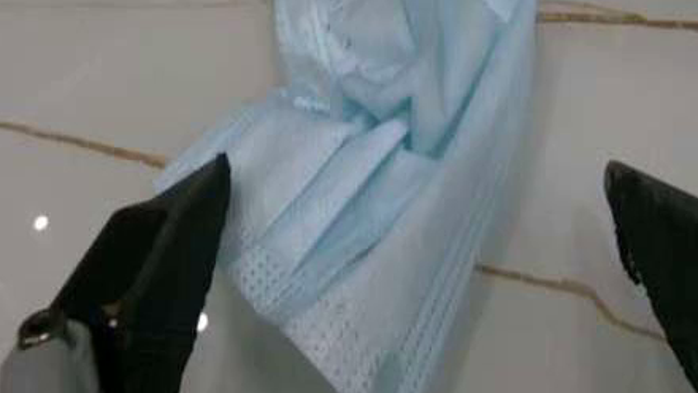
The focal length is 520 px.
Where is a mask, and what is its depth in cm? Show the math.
Location: (384, 175)
Endpoints: (241, 112), (493, 216)
Size in pixels = √((493 - 241)² + (216 - 112)²) = 273 px
Physical size ≈ 7.7 cm
Distance = focal length × physical size / size in pixels = 520 × 7.7 / 273 = 14.7 cm
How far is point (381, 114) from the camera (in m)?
0.148
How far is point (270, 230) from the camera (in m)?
0.128
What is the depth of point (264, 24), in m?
0.203
